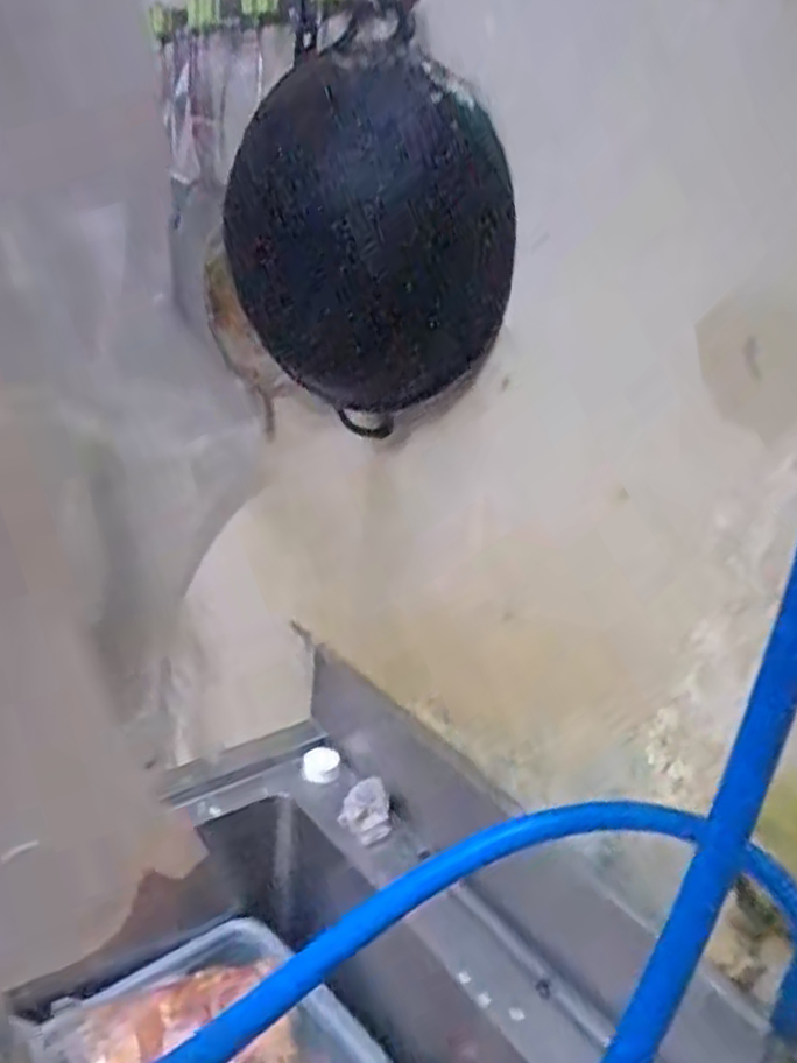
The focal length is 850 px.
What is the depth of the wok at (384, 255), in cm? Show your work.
Edges: (374, 41), (374, 437)
True size ≈ 35.5 cm
Size in pixels = 437 - 41 = 396 px
Depth = focal length · true size / size in pixels = 850 · 35.5 / 396 = 76.2 cm
